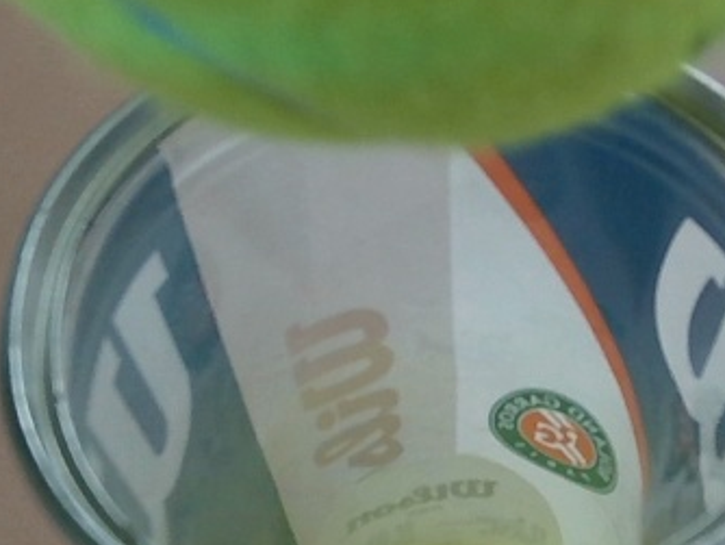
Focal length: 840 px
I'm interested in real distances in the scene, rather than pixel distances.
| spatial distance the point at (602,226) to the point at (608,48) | 6.3cm |
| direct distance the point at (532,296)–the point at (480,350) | 2.2cm |
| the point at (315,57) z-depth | 8.8cm |
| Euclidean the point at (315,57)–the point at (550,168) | 6.9cm |
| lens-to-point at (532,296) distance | 16.6cm |
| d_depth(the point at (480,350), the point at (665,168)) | 5.1cm |
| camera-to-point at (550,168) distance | 14.6cm |
